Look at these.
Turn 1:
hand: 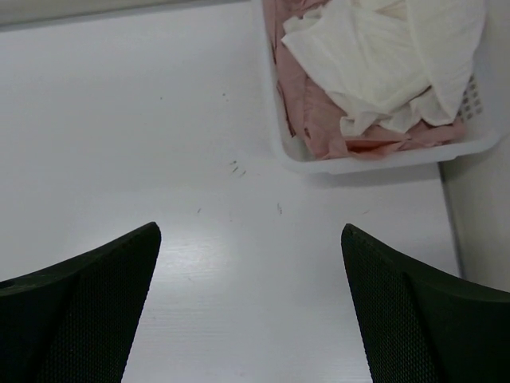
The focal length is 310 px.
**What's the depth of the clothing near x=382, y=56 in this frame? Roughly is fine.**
40 centimetres

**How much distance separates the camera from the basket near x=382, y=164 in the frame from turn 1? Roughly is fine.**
35 centimetres

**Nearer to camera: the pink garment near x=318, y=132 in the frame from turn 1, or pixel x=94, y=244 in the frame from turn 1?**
The pink garment near x=318, y=132 in the frame from turn 1

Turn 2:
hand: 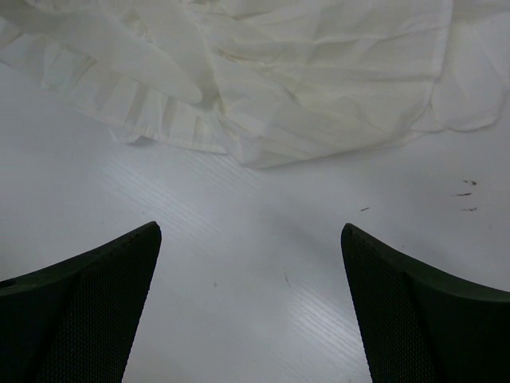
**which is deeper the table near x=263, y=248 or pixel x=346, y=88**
The table near x=263, y=248

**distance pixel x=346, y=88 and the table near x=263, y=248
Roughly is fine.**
16 centimetres

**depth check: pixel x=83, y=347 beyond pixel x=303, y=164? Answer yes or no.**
No

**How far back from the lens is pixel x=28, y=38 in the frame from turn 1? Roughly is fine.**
55 centimetres

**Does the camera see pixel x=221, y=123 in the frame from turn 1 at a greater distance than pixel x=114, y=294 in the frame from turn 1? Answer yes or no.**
Yes

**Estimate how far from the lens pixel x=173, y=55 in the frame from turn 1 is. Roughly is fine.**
52 centimetres

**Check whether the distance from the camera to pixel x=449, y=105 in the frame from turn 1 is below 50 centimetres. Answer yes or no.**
Yes

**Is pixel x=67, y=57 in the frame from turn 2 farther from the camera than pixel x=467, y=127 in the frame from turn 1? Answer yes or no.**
No

